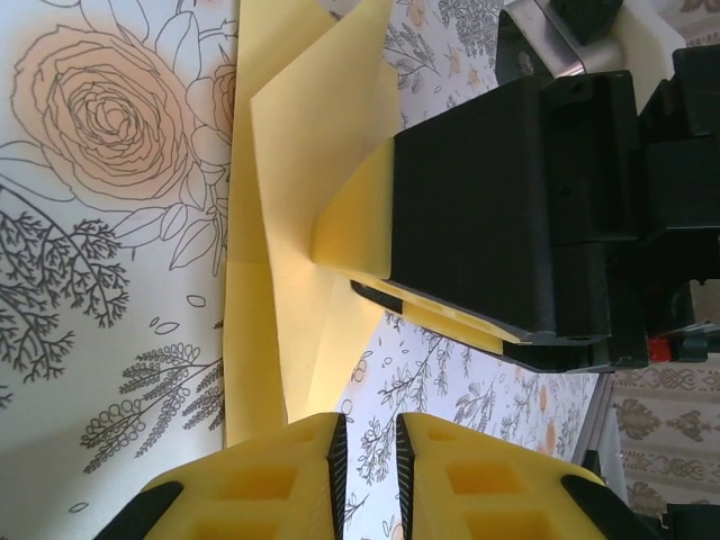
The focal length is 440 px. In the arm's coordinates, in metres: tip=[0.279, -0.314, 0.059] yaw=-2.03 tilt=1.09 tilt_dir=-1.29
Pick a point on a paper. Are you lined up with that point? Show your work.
Paper: pixel (294, 169)
Spot straight below the gripper: (239, 415)
Error right in the picture: about 0.010 m
Error up in the picture: about 0.072 m
Picture right, in the arm's axes = (cos(yaw), sin(yaw)) = (cos(-2.03), sin(-2.03)) = (-0.443, -0.896)
Picture up, in the arm's axes = (-sin(yaw), cos(yaw)) = (0.896, -0.443)
Move = error right * picture right + error up * picture up = 0.010 * (-0.443, -0.896) + 0.072 * (0.896, -0.443) = (0.060, -0.041) m
Goal = tip + move = (0.279, -0.314) + (0.060, -0.041) = (0.339, -0.355) m
Distance to move = sqrt(0.060^2 + (-0.041)^2) = 0.073 m
Lined up (within 0.02 m)? 0.073 >= 0.02, so no
